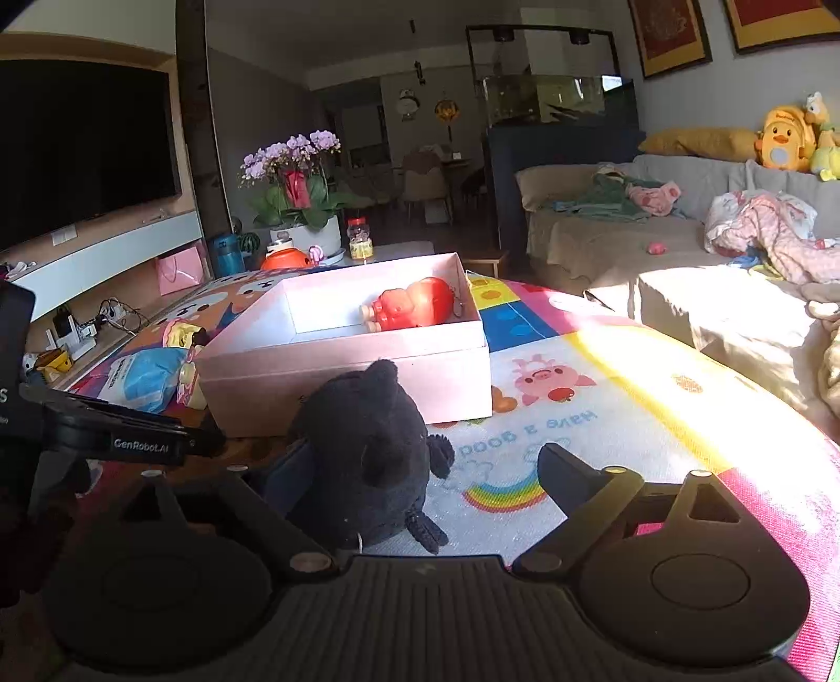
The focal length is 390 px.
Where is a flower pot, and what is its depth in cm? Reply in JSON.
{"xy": [325, 235], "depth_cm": 124.5}
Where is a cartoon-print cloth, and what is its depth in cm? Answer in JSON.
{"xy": [593, 382], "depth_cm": 25.9}
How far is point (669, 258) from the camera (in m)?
0.842
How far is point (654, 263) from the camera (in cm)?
83.3
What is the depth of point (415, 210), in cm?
429.6
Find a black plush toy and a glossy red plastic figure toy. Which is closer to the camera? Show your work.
Black plush toy: at (374, 453), depth ≈ 12.9 cm
Glossy red plastic figure toy: at (427, 304), depth ≈ 36.5 cm
Comparison: 12.9 < 36.5
Closer: black plush toy
